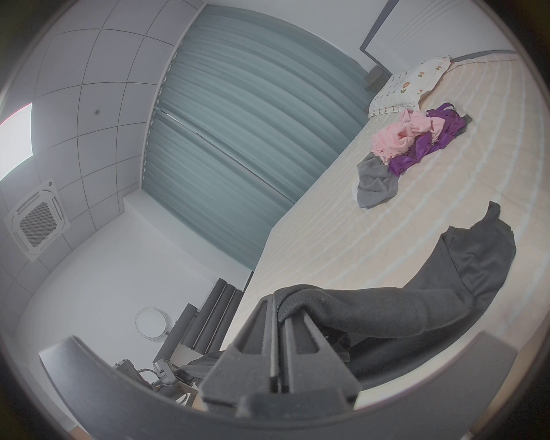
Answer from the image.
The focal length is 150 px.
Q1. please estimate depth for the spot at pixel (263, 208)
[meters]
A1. About 2.01 m.

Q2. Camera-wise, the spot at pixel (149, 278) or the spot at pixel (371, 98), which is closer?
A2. The spot at pixel (371, 98).

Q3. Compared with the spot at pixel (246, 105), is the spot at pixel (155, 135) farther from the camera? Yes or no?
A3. yes

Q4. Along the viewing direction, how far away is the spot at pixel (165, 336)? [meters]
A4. That's 1.50 m.

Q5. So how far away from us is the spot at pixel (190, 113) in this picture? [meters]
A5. About 1.49 m.

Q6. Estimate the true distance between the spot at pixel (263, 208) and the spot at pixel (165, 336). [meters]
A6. It's about 2.41 m.

